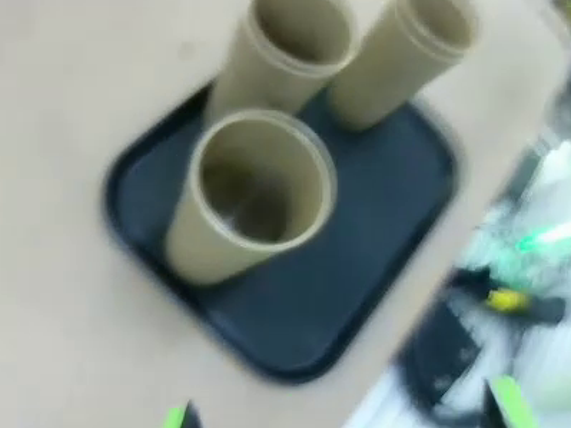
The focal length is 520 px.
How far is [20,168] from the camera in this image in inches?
15.99

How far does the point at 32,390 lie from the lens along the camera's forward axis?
360 mm

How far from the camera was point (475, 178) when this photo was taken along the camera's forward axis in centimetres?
58.6

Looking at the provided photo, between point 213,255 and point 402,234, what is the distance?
0.266m

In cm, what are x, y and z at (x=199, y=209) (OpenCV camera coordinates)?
(-4.8, -0.3, 28.4)

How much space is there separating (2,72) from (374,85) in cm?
34.8

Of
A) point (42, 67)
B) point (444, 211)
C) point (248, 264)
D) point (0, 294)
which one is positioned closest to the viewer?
point (248, 264)

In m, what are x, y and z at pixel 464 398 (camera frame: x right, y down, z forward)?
(0.247, 0.258, 0.659)

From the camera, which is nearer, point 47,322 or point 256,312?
point 47,322

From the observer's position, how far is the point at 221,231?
0.282 m

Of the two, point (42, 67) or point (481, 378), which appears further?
point (481, 378)

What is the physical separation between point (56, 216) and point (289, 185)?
0.203 meters

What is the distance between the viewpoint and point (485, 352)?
2.303 feet

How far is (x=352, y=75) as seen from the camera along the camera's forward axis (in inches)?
18.86

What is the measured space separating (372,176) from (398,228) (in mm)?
60

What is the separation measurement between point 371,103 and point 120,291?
0.290 meters

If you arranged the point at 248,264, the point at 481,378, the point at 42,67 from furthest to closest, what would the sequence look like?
the point at 481,378 → the point at 42,67 → the point at 248,264

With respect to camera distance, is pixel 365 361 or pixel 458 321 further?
pixel 458 321

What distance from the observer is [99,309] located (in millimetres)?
401

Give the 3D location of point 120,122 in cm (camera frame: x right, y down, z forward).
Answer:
(-15.1, -8.4, 45.3)

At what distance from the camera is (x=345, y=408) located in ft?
1.501

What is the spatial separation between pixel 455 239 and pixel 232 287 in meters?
0.260

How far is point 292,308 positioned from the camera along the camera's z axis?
18.16 inches
